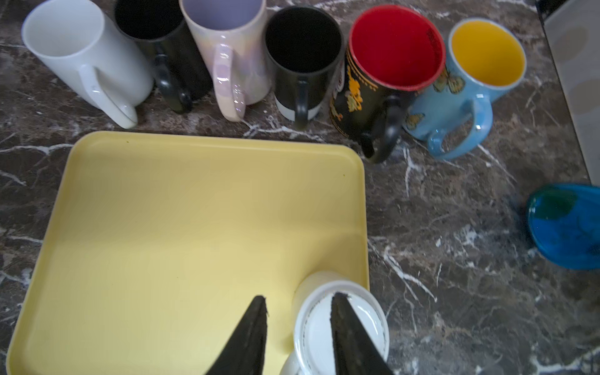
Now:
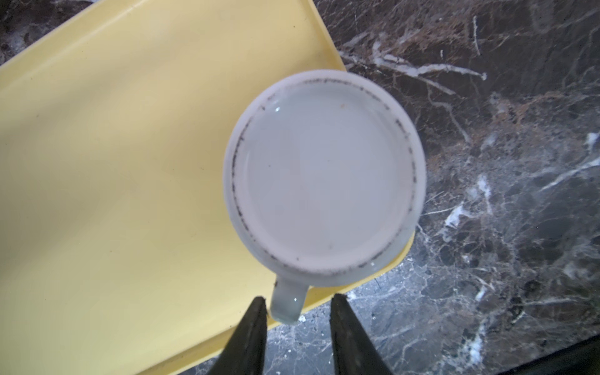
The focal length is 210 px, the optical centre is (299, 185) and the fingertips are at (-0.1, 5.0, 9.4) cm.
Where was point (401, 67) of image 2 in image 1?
[396, 268]
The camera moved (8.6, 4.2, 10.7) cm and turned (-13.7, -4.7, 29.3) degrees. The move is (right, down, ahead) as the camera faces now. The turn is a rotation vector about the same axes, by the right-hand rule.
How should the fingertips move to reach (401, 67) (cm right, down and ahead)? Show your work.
In image 1: (396, 268)
Lens distortion: small, but non-square pixels can throw off triangulation
Depth by eye ≈ 15.9 cm
Right of the camera ≈ 7.8 cm
Down from the camera ≈ -8.4 cm
From the fingertips = (right, down, depth) - fingertips = (7.8, -8.4, 15.9) - (-0.1, 5.0, 9.4) = (7.9, -13.4, 6.5) cm
Between the fingers? no
